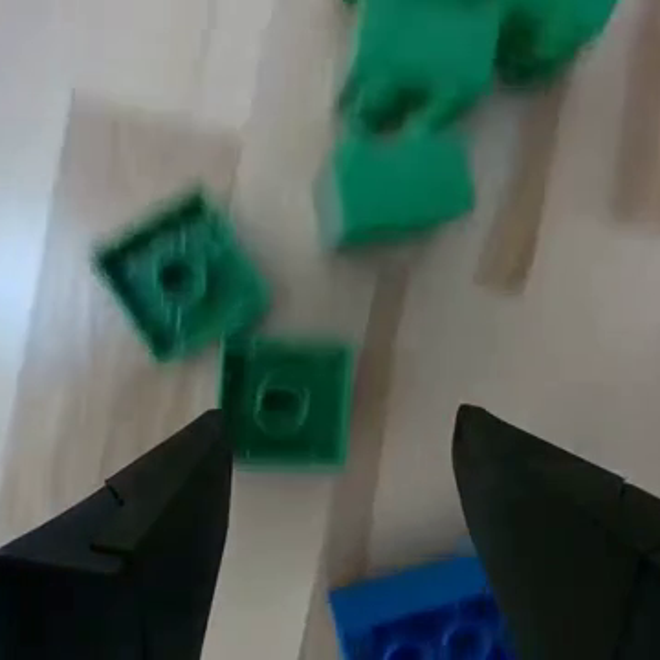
**Question:** Tell me the distance between the green block at (180, 275) and the blue block at (417, 615). (Unit: inches) Roughly is fine. Just the number.
**Answer:** 4

**Question:** teleop here, will the green block at (180, 275) fit between the pads at 0.7in open?
**Answer:** no

**Question:** From where this photo was taken, how far away is the blue block at (417, 615), in inches? Roughly is fine. Just the number.
**Answer:** 6

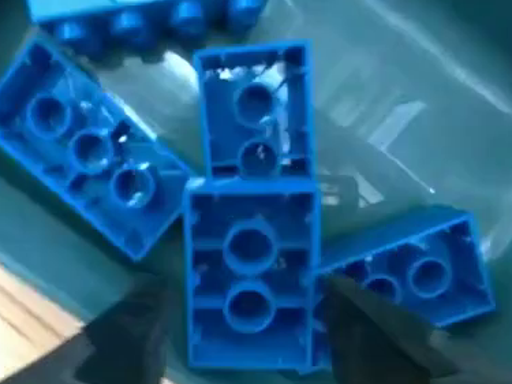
**Question:** teleop here, will the blue block at (48, 115) fit between the pads at 2in open?
**Answer:** yes

**Question:** From where this photo was taken, how far away is the blue block at (48, 115), in inches? Roughly is fine. Just the number.
**Answer:** 5

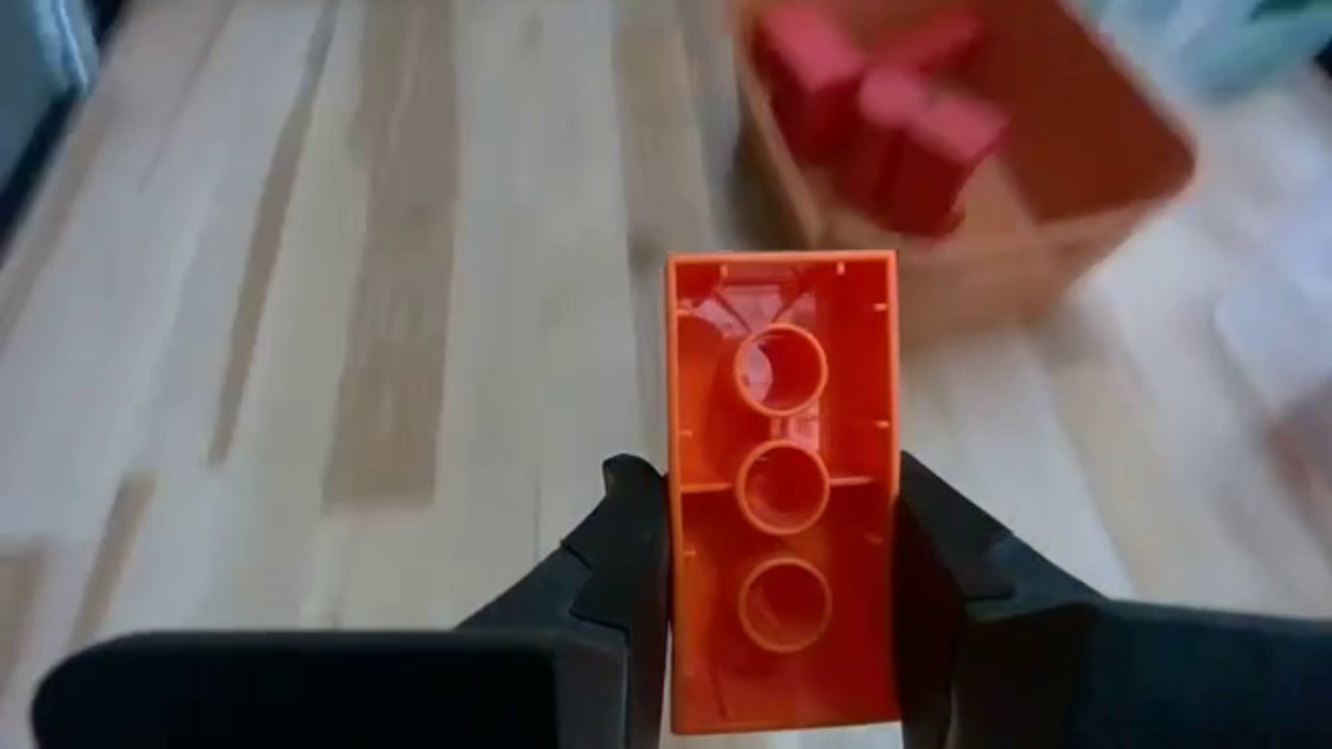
**Question:** teleop here, will the red block at (954, 134) fit between the pads at 2in open?
**Answer:** yes

**Question:** From where this photo was taken, how far away is the orange block at (779, 315), in inches? Roughly is fine. Just the number.
**Answer:** 4

